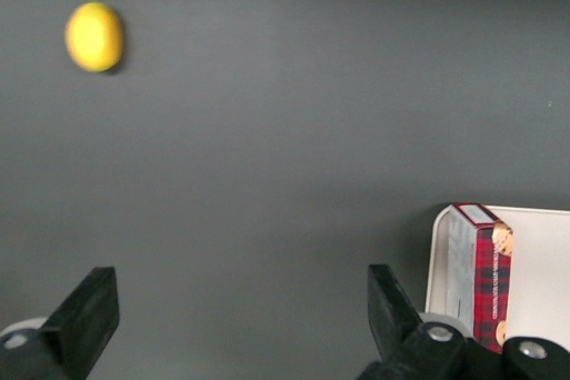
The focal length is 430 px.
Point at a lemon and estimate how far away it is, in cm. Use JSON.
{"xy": [96, 38], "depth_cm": 51.2}
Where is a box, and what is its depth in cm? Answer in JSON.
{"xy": [481, 273], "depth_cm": 43.7}
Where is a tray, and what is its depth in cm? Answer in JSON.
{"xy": [568, 291], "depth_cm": 54.6}
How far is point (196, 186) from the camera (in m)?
0.558
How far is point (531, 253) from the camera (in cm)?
54.5
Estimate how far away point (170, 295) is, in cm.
57.5
